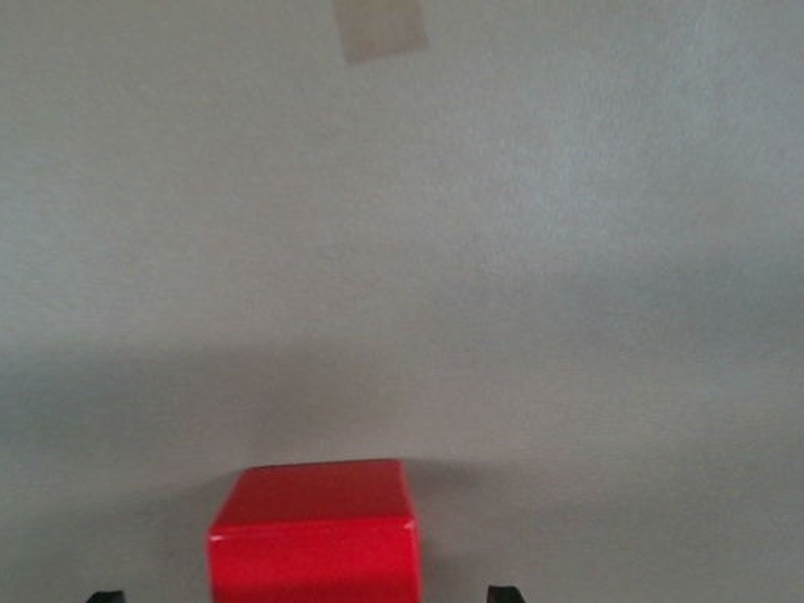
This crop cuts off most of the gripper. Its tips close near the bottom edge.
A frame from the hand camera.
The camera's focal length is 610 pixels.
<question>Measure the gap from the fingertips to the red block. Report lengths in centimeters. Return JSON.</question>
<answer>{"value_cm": 3.3}</answer>
